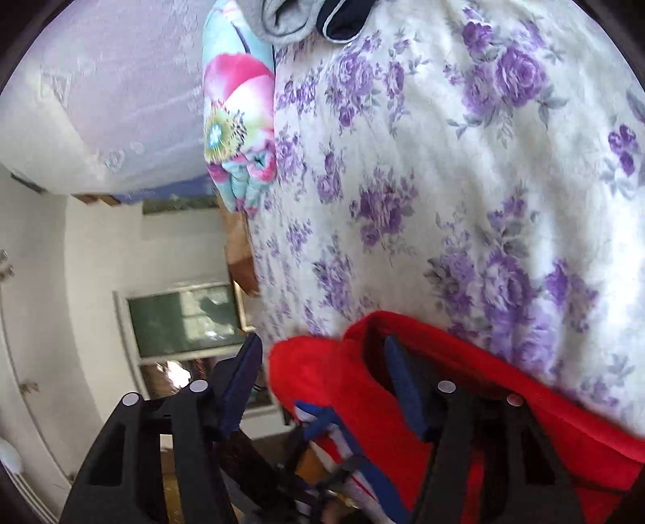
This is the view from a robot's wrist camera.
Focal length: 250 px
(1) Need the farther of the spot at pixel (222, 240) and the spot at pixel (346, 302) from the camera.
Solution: the spot at pixel (222, 240)
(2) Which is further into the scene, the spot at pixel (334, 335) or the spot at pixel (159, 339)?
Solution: the spot at pixel (159, 339)
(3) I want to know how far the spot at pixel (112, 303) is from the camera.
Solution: approx. 125 centimetres
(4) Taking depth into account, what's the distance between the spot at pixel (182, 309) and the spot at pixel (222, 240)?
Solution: approx. 59 centimetres
